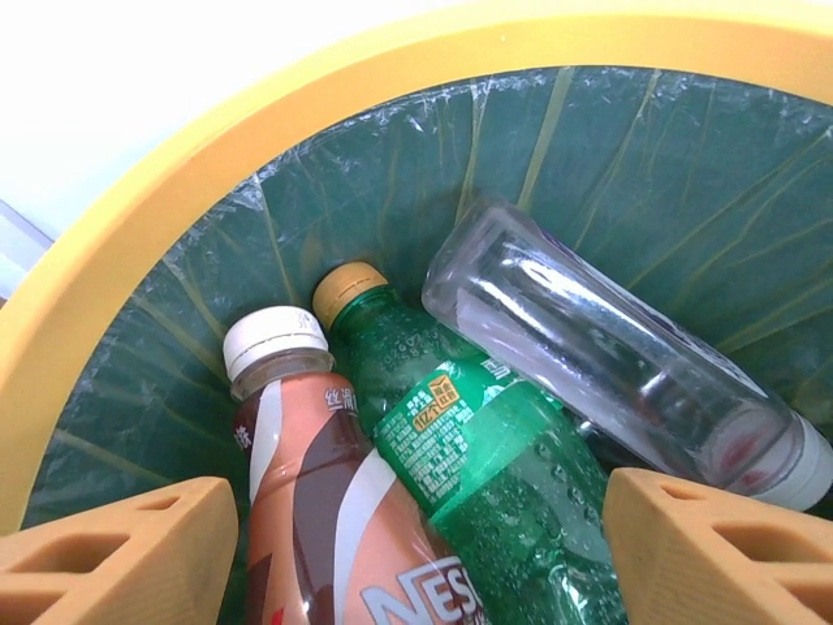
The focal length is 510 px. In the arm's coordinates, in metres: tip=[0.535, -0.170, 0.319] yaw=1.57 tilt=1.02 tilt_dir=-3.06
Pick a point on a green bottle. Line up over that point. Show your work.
Green bottle: pixel (488, 469)
Spot straight below the gripper: (436, 527)
Error right in the image ≈ 0.014 m
Error up in the image ≈ 0.014 m
Image right, in the arm's axes = (cos(yaw), sin(yaw)) = (cos(1.57), sin(1.57)) = (0.001, 1.000)
Image up, in the arm's axes = (-sin(yaw), cos(yaw)) = (-1.000, 0.001)
Move = error right × image right + error up × image up = 0.014 × (0.001, 1.000) + 0.014 × (-1.000, 0.001) = (-0.014, 0.014) m
Target = tip + move = (0.535, -0.170) + (-0.014, 0.014) = (0.521, -0.156) m
Distance to move = √((-0.014)² + 0.014²) = 0.01980 m
Lined up before moving (within 0.02 m)? 0.01980 < 0.02, so yes
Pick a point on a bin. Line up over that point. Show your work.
Bin: pixel (156, 195)
Spot straight below the gripper: (436, 527)
Error right in the image ≈ -0.070 m
Error up in the image ≈ 0.078 m
Image right, in the arm's axes = (cos(yaw), sin(yaw)) = (cos(1.57), sin(1.57)) = (0.001, 1.000)
Image up, in the arm's axes = (-sin(yaw), cos(yaw)) = (-1.000, 0.001)
Move = error right × image right + error up × image up = -0.070 × (0.001, 1.000) + 0.078 × (-1.000, 0.001) = (-0.078, -0.070) m
Target = tip + move = (0.535, -0.170) + (-0.078, -0.070) = (0.457, -0.240) m
Distance to move = √((-0.078)² + (-0.070)²) = 0.105 m
Lined up before moving (within 0.02 m)? 0.105 ≥ 0.02, so no
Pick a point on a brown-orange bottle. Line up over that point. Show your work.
Brown-orange bottle: pixel (313, 508)
Spot straight below the gripper: (436, 527)
Error right in the image ≈ -0.028 m
Error up in the image ≈ 0.003 m
Image right, in the arm's axes = (cos(yaw), sin(yaw)) = (cos(1.57), sin(1.57)) = (0.001, 1.000)
Image up, in the arm's axes = (-sin(yaw), cos(yaw)) = (-1.000, 0.001)
Move = error right × image right + error up × image up = -0.028 × (0.001, 1.000) + 0.003 × (-1.000, 0.001) = (-0.003, -0.028) m
Target = tip + move = (0.535, -0.170) + (-0.003, -0.028) = (0.532, -0.198) m
Distance to move = √((-0.003)² + (-0.028)²) = 0.028 m
Lined up before moving (within 0.02 m)? 0.028 ≥ 0.02, so no
